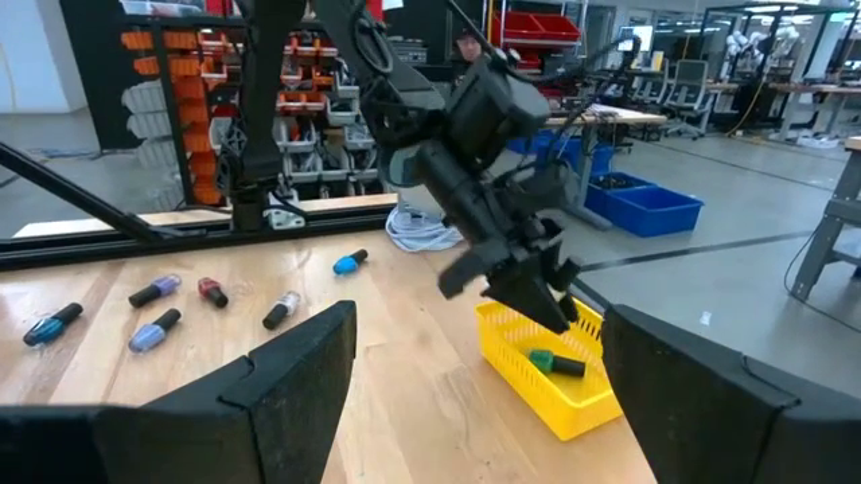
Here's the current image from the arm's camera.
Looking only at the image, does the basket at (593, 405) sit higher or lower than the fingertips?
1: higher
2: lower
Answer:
2
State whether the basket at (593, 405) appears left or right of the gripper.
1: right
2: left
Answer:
1
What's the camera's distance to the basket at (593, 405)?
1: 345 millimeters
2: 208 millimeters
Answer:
1
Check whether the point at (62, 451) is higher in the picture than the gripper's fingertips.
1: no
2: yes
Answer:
1
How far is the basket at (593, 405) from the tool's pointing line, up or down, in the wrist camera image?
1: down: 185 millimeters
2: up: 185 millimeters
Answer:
1
